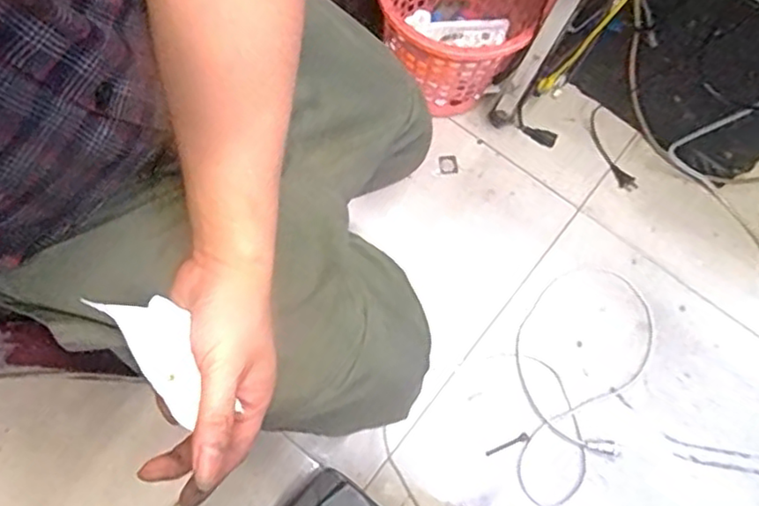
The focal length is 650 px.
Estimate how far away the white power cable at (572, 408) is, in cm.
103.3
